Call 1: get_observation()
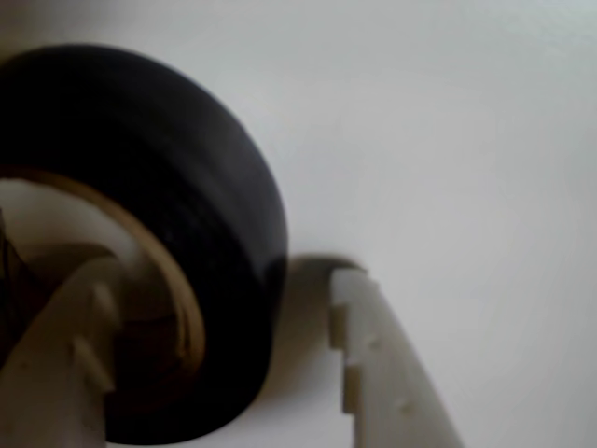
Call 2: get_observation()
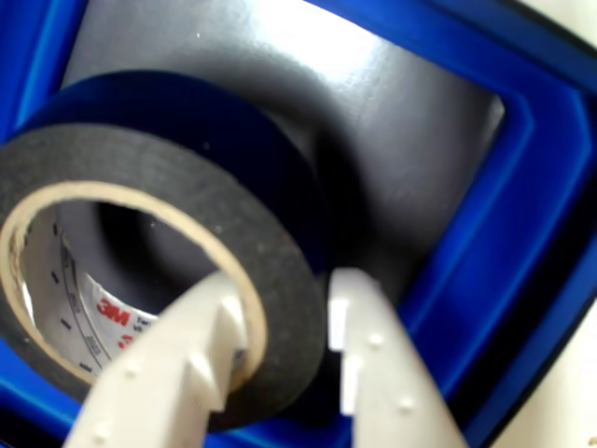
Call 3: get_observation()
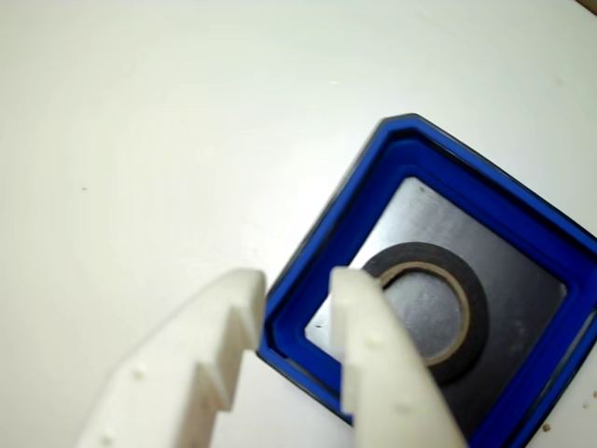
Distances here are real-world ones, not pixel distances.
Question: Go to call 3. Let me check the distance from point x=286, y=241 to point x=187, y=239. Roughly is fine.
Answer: Roughly 11 cm in a straight line.

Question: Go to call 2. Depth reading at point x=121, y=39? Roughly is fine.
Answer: Depth: 14 cm.

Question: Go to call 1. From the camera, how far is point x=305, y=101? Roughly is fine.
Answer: Maybe 10 cm.

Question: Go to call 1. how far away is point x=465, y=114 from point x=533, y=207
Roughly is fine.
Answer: Roughly 6 cm in a straight line.

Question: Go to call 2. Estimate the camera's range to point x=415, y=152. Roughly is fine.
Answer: About 15 cm.

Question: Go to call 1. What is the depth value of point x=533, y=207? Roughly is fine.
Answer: It's about 11 cm away.

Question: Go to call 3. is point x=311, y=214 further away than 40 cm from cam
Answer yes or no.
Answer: no

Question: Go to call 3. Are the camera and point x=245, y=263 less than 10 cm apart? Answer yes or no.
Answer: no

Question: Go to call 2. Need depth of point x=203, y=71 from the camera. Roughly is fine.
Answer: 15 cm.

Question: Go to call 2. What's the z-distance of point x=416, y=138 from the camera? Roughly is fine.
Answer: About 15 cm from the camera.

